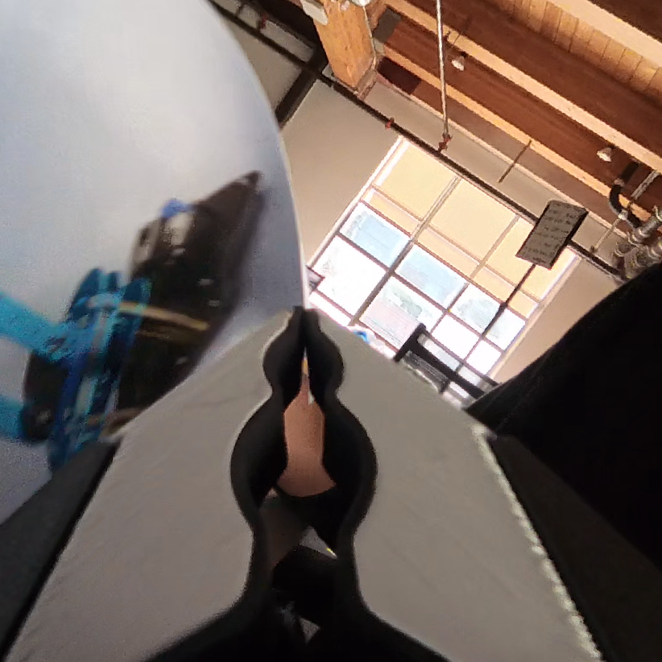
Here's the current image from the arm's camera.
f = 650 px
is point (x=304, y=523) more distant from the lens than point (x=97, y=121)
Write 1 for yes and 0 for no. 1
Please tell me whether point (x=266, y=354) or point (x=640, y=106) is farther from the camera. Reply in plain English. Point (x=640, y=106) is further.
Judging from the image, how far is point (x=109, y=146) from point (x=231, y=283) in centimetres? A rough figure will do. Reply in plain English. About 4 centimeters, straight-line.
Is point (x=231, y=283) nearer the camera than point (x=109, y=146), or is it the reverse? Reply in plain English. Point (x=109, y=146) is closer to the camera.
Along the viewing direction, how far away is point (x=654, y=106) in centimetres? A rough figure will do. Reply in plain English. Somewhere near 502 centimeters.
